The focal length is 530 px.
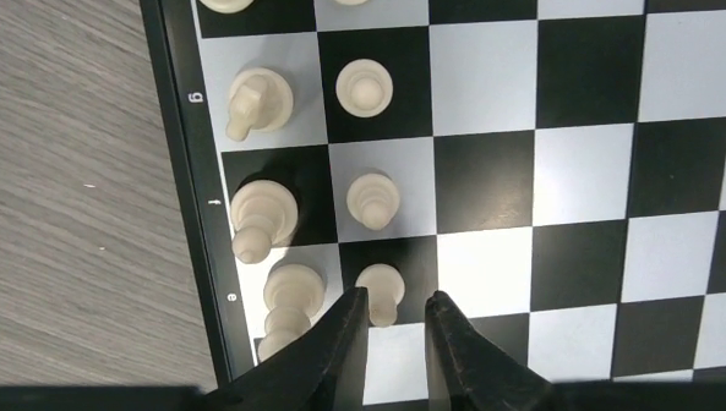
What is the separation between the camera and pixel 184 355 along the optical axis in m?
0.199

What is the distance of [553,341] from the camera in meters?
0.182

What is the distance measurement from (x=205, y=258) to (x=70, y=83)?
0.219ft

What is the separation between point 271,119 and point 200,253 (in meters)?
0.052

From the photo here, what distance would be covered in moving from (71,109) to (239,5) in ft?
0.224

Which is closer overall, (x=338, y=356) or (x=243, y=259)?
(x=338, y=356)

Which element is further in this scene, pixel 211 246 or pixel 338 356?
pixel 211 246

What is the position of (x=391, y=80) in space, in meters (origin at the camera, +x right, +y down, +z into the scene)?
(0.008, -0.036, 0.155)

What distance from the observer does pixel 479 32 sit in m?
0.152

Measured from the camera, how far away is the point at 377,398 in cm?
18.7

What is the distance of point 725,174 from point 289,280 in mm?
146

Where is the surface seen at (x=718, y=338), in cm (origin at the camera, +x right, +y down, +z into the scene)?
(13.2, 4.9, 18.3)

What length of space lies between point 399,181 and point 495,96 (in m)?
0.038

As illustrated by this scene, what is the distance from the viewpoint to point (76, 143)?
176 mm

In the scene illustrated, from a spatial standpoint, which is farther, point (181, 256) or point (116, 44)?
point (181, 256)

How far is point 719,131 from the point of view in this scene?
0.528 ft

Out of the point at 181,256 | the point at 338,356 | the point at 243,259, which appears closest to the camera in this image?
the point at 338,356

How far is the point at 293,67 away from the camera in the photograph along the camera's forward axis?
154 mm

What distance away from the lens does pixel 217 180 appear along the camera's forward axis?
0.163 meters

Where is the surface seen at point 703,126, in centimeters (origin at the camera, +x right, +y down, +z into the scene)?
(10.8, -2.5, 16.0)

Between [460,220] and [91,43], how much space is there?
4.91 inches

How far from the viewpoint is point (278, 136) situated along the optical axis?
6.28 inches

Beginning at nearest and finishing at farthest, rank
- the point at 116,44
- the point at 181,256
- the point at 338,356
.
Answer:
the point at 338,356 → the point at 116,44 → the point at 181,256
